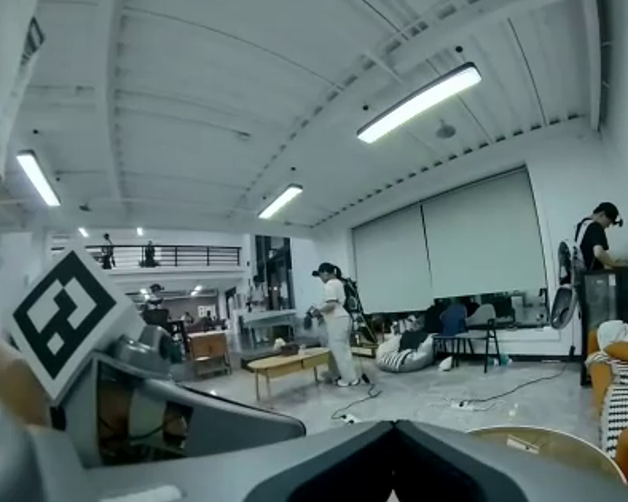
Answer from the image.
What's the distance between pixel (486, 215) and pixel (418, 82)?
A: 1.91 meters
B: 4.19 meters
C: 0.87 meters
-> A
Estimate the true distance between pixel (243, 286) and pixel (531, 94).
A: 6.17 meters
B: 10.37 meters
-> A
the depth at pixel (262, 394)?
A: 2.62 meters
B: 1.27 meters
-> A
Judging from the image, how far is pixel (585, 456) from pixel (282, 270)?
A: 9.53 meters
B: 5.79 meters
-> B
